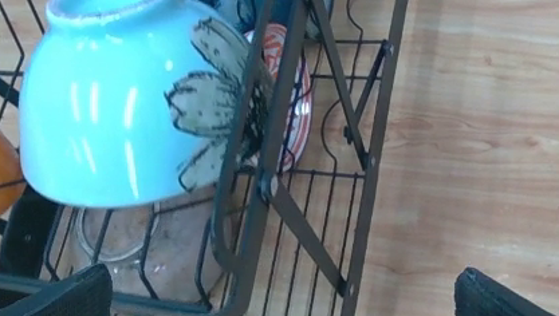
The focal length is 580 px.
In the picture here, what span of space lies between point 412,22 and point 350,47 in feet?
0.204

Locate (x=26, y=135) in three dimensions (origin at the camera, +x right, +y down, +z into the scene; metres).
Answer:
(-0.103, -0.009, 0.240)

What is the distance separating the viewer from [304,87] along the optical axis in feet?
1.591

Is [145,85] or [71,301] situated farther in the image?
[145,85]

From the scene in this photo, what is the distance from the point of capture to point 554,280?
0.408 m

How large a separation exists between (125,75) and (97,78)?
0.43 inches

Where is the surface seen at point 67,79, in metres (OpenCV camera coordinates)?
(-0.079, -0.029, 0.223)

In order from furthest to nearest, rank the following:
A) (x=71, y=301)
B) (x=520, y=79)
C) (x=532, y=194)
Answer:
1. (x=520, y=79)
2. (x=532, y=194)
3. (x=71, y=301)

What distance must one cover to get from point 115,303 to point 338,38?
14.77 inches

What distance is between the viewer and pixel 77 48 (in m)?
0.222

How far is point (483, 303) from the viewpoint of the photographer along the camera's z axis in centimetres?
12.2

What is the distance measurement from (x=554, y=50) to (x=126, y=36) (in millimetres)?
394

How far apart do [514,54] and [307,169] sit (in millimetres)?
202

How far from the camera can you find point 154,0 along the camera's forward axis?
22.2cm

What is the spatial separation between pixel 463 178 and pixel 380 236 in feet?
0.268

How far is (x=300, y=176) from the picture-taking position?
496 mm

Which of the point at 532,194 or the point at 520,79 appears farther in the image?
the point at 520,79

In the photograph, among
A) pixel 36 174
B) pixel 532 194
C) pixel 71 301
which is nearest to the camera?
pixel 71 301

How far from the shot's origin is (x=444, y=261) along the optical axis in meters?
0.435

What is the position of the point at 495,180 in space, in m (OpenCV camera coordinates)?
(0.172, 0.018, 0.451)

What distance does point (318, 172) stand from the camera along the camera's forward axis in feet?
1.604

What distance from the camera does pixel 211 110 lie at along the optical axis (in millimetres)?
225

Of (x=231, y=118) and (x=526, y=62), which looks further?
(x=526, y=62)
